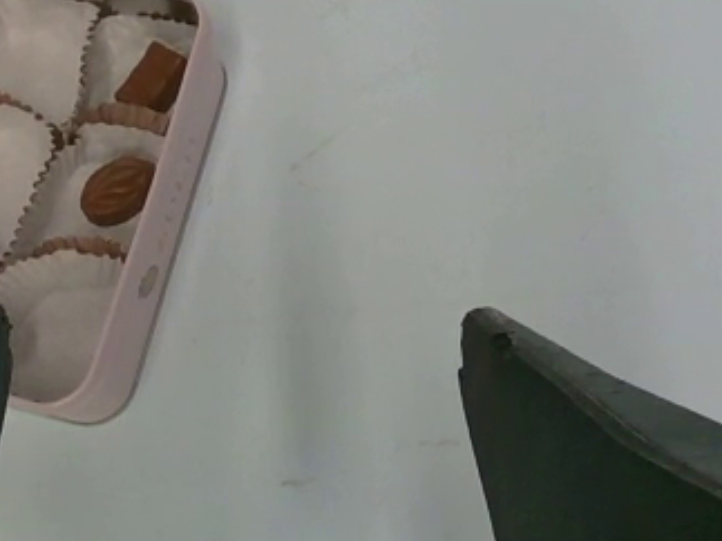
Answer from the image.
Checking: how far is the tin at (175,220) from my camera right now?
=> It's about 36.2 cm away.
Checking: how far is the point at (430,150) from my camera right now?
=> It's about 38.4 cm away.
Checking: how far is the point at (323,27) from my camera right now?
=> It's about 40.1 cm away.
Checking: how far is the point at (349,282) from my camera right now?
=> It's about 37.0 cm away.
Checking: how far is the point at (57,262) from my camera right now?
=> It's about 34.4 cm away.
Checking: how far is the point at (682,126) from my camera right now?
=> It's about 38.6 cm away.
